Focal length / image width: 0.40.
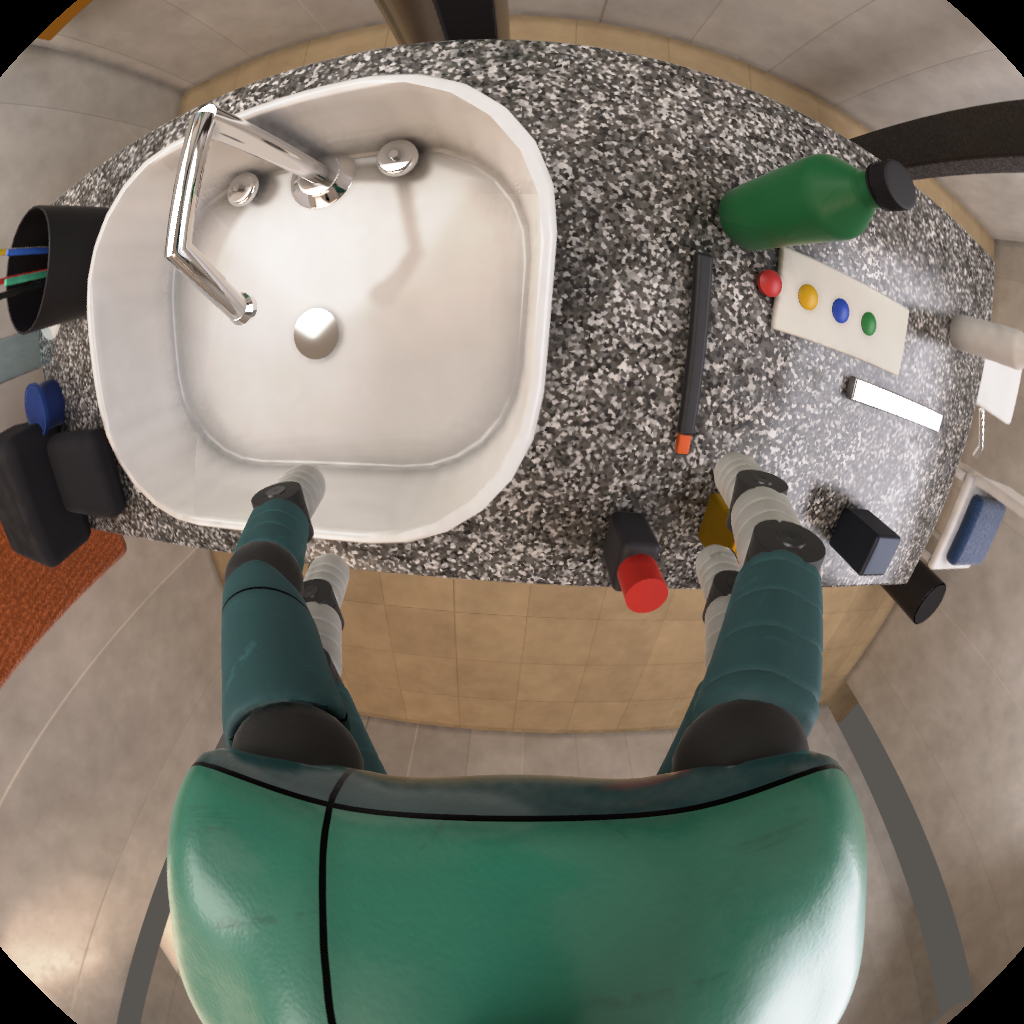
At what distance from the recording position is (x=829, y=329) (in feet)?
0.997

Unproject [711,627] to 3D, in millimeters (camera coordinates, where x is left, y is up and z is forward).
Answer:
(-59, -34, 107)

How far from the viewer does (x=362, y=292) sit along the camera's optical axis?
31.2 cm

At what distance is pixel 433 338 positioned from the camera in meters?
0.334

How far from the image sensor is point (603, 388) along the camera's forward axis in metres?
0.360

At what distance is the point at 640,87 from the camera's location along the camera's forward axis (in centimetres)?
21.1

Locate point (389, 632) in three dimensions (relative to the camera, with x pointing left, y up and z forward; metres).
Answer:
(0.549, -0.540, 1.704)

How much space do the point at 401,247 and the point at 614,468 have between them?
0.294 m

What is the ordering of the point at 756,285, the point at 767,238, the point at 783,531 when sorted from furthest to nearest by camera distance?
the point at 756,285 → the point at 767,238 → the point at 783,531

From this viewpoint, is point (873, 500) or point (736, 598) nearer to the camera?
point (736, 598)

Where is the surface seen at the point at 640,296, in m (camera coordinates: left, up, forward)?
(-0.116, 0.194, 0.317)

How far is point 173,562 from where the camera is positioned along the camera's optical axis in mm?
1277

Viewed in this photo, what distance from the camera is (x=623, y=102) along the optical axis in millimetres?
222

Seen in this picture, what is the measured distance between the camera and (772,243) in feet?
0.773

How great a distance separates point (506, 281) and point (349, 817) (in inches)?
14.22

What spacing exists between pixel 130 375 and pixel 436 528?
36.4cm

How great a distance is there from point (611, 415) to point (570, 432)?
0.043 m

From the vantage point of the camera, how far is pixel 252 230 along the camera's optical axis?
27.3cm

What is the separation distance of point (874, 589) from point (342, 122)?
2.655 metres

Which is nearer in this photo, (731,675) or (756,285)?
(731,675)

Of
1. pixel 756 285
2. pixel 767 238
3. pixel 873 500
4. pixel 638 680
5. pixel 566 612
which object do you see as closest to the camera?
pixel 767 238

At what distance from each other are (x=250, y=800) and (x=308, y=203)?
42.5cm

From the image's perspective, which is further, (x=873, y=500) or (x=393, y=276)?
(x=873, y=500)
